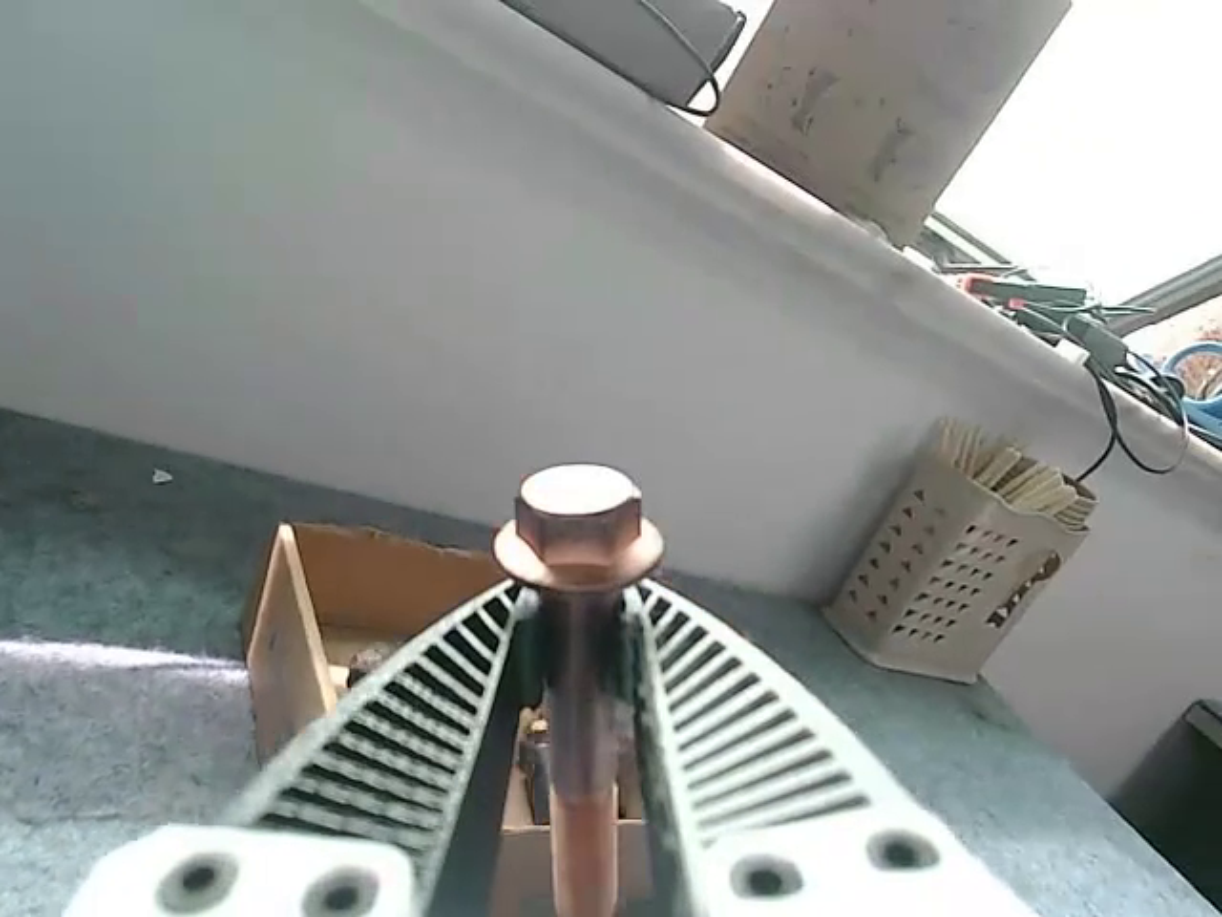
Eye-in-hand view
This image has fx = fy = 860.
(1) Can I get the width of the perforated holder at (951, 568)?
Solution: roughly 138 mm
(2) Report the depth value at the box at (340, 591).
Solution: roughly 373 mm
